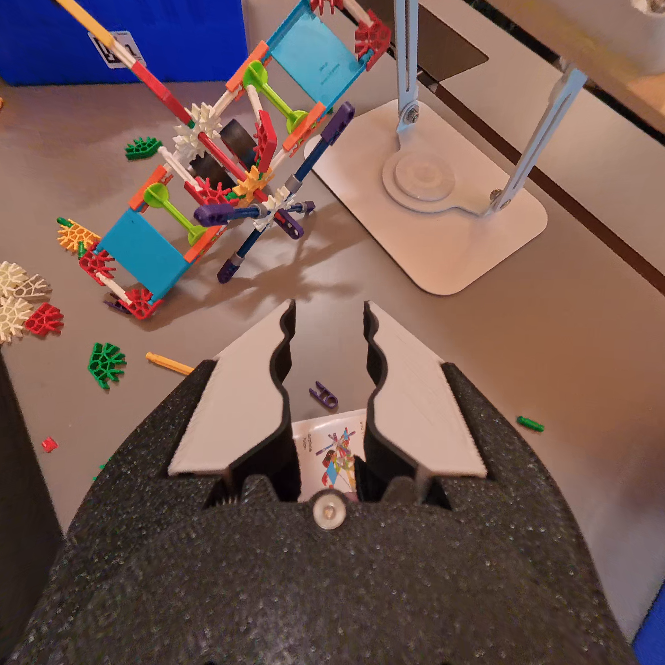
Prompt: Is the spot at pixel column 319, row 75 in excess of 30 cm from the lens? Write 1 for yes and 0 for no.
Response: 0

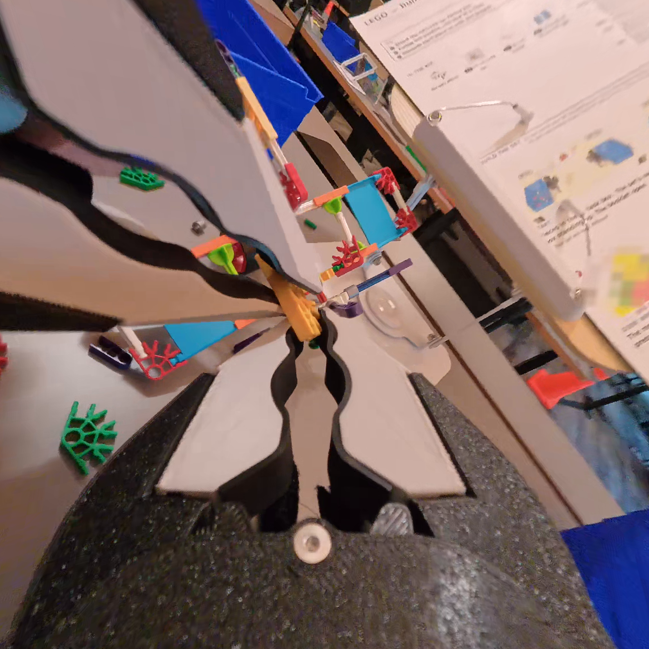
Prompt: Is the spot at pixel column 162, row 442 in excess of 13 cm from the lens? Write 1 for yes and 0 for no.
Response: 0

